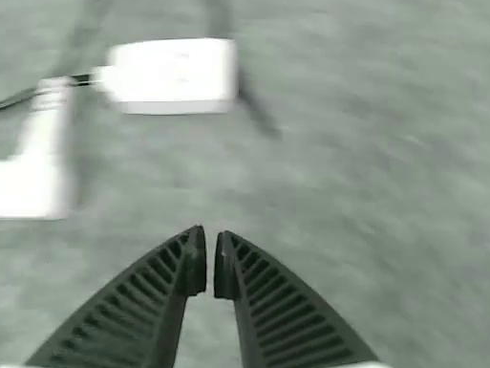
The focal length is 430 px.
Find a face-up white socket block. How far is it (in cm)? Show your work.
Position in the image: (159, 76)
Endpoints: (95, 79), (236, 74)
Span in pixels = √((236 - 95)² + (79 - 74)²) = 141 px
Real span ≈ 6.8 cm
Distance = focal length · real span / span in pixels = 430 · 6.8 / 141 = 20.7 cm
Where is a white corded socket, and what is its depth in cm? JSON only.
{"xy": [30, 185], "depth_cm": 17.3}
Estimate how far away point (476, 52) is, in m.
0.238
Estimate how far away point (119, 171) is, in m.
0.199
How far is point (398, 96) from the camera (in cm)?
22.5
